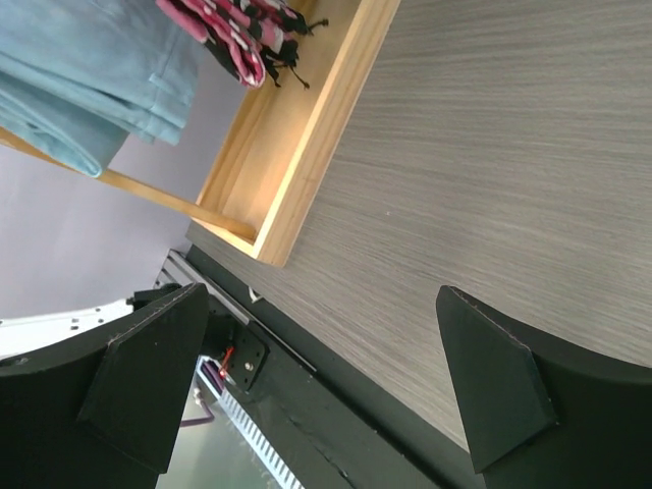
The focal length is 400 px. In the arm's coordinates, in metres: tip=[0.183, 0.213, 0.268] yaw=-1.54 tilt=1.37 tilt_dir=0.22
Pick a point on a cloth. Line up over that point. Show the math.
Cloth: pixel (96, 71)
Where the gripper would land: (537, 362)
Gap right in the image ≈ -0.260 m
Gap up in the image ≈ 0.267 m
Image right, in the arm's axes = (cos(yaw), sin(yaw)) = (cos(-1.54), sin(-1.54)) = (0.031, -1.000)
Image up, in the arm's axes = (-sin(yaw), cos(yaw)) = (1.000, 0.031)
Move = gap right * image right + gap up * image up = -0.260 * (0.031, -1.000) + 0.267 * (1.000, 0.031) = (0.259, 0.268) m
Target = tip + move = (0.183, 0.213) + (0.259, 0.268) = (0.442, 0.481) m
Distance to move = sqrt(0.259^2 + 0.268^2) = 0.373 m
Lined up already (within 0.02 m)? 0.373 >= 0.02, so no
